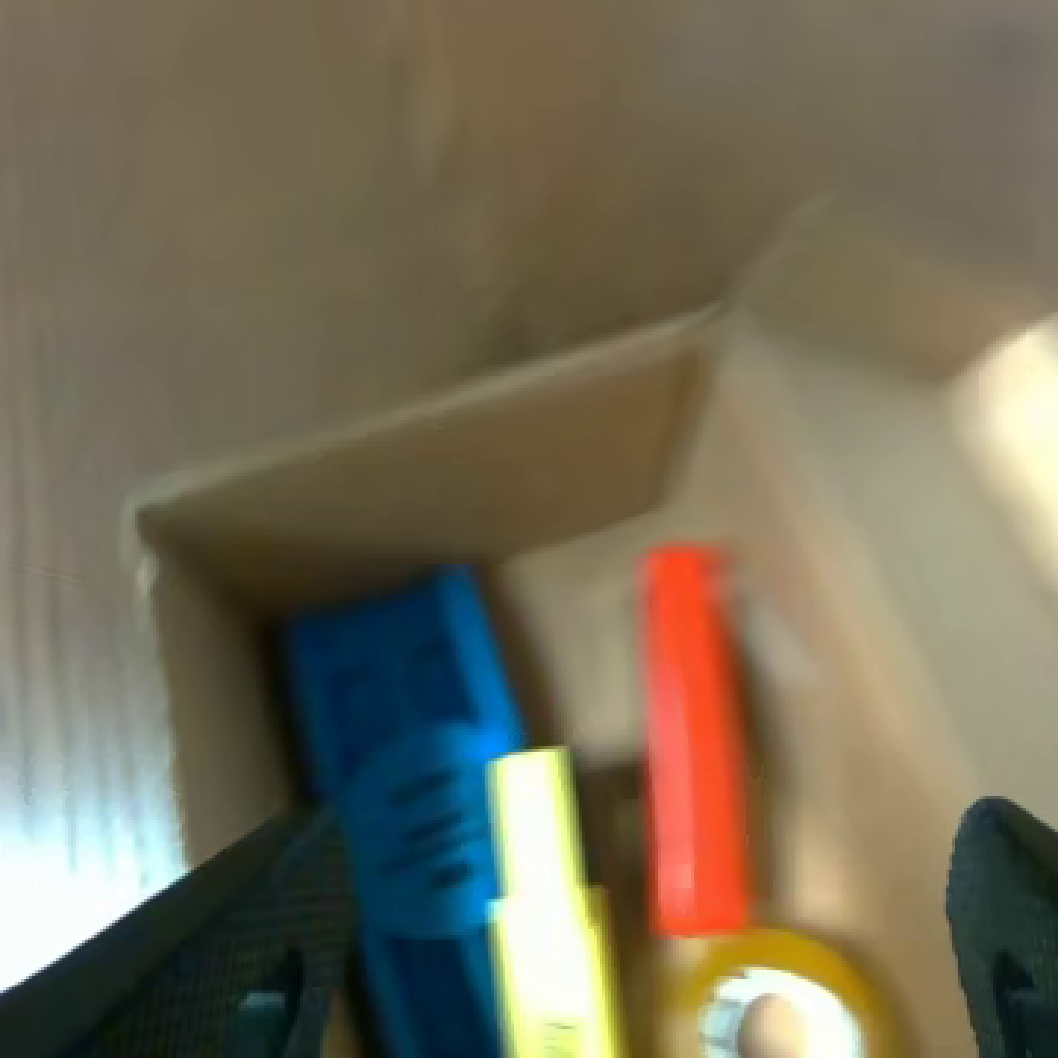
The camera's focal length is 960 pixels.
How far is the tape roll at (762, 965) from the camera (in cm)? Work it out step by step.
Actual size ≈ 5.5 cm
Opposite edges: (671, 993), (877, 993)
Size in pixels = 877 − 671 = 206 px
Distance from the camera = focal length × actual size / size in pixels = 960 × 5.5 / 206 = 25.6 cm
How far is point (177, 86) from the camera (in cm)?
37.2
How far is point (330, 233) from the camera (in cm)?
34.9
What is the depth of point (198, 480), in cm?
20.4
